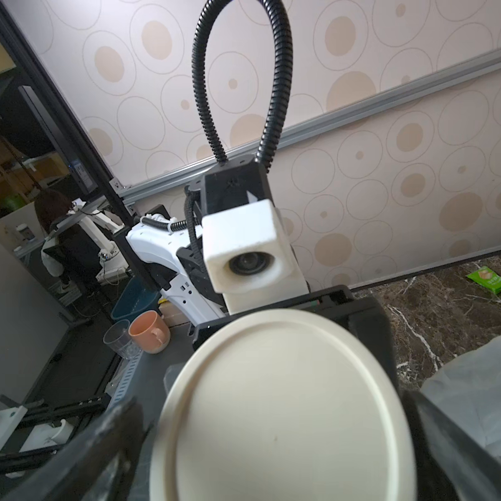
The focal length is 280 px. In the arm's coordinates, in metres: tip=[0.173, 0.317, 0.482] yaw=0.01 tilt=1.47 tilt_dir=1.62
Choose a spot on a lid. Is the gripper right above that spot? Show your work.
Lid: at (284, 412)
Spot straight below the gripper: (272, 409)
Error right in the image ≈ 0.007 m
Error up in the image ≈ -0.008 m
Image right, in the arm's axes = (cos(yaw), sin(yaw)) = (cos(0.01), sin(0.01)) = (1.000, 0.010)
Image up, in the arm's axes = (-sin(yaw), cos(yaw)) = (-0.010, 1.000)
Move = error right × image right + error up × image up = 0.007 × (1.000, 0.010) + (-0.008) × (-0.010, 1.000) = (0.007, -0.008) m
Goal = tip + move = (0.173, 0.317) + (0.007, -0.008) = (0.180, 0.309) m
Length of the move = √(0.007² + (-0.008)²) = 0.011 m
Lined up (within 0.02 m)? 0.011 < 0.02, so yes
